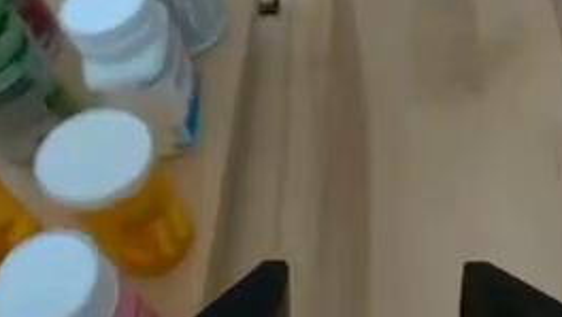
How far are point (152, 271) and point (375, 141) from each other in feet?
0.484

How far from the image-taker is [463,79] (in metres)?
0.397

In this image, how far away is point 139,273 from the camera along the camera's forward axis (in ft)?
1.013

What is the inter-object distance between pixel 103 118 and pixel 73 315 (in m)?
0.088

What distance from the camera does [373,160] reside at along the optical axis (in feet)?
1.241

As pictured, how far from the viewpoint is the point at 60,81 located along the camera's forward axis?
0.365 m

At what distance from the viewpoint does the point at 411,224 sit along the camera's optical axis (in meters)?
0.349

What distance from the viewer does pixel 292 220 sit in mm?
367

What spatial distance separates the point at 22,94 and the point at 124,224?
0.102 metres

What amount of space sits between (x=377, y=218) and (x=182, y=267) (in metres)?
0.106

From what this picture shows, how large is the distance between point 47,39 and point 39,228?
13.6 cm

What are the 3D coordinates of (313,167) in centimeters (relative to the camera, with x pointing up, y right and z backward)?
(-0.5, 1.9, -38.4)

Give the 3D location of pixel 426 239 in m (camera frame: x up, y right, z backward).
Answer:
(-0.041, 0.074, -0.342)

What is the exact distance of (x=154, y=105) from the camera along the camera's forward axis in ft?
1.048

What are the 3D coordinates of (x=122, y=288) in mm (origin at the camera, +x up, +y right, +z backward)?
(-46, -55, -245)

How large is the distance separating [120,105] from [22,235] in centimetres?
7.1

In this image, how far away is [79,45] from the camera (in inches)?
11.65

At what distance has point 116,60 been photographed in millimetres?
300
